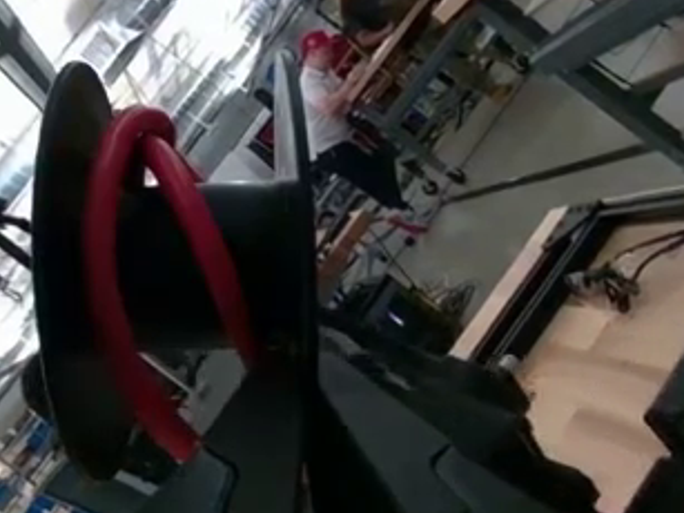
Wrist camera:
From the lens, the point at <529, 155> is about 398.0 centimetres away.
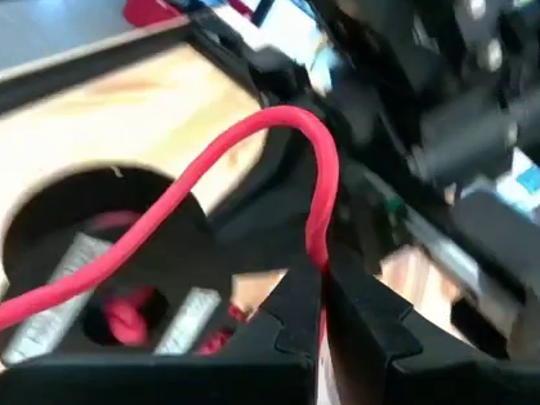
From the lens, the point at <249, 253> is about 15.5 centimetres away.
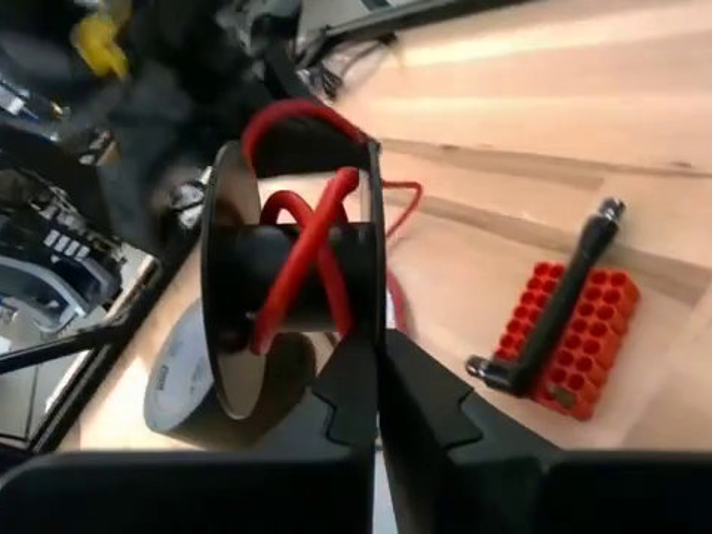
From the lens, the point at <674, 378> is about 19.0 centimetres away.
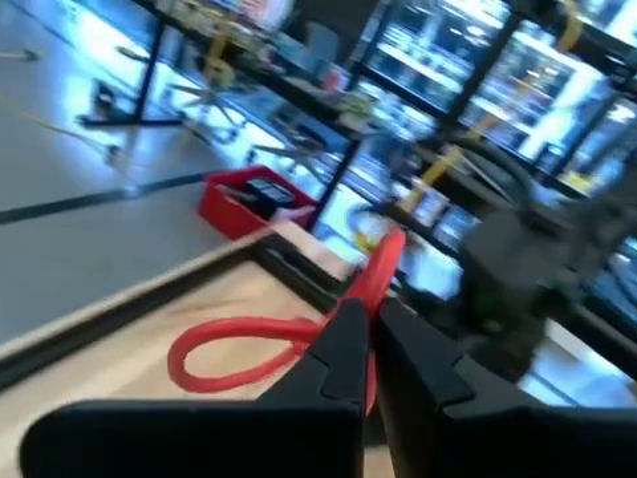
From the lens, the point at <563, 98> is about 289.0 centimetres away.
